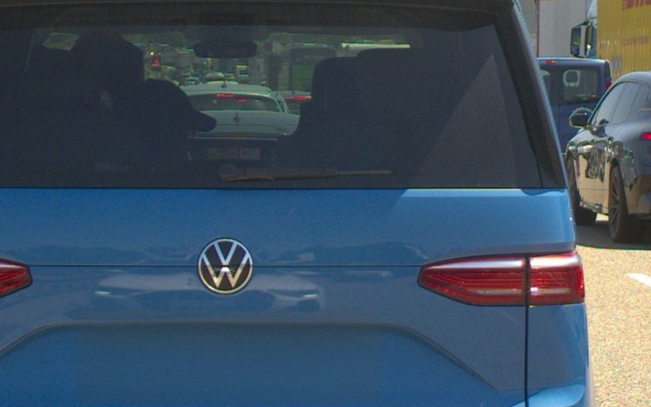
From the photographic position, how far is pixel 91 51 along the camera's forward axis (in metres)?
5.67

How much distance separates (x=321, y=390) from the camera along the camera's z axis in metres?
5.68

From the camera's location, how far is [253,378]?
5.74 m

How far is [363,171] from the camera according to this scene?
5.68m

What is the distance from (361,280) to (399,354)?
7.8 inches

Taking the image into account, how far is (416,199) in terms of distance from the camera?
5616 millimetres

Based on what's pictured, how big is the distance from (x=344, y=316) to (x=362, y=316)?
0.04 meters

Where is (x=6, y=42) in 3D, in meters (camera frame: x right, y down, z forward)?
(-0.76, -0.38, 5.82)

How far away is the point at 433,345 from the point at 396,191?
1.20 feet

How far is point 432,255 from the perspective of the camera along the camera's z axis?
18.6 feet

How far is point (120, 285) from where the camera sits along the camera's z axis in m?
5.61

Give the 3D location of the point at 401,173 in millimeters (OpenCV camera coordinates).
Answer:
(180, -71, 5740)

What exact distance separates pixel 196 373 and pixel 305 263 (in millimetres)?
362

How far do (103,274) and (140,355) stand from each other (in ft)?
0.69

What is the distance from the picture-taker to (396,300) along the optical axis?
5668 millimetres

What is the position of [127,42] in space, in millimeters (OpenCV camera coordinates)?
(-463, -375, 5719)

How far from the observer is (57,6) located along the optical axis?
5.73 meters

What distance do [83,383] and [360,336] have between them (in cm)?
65
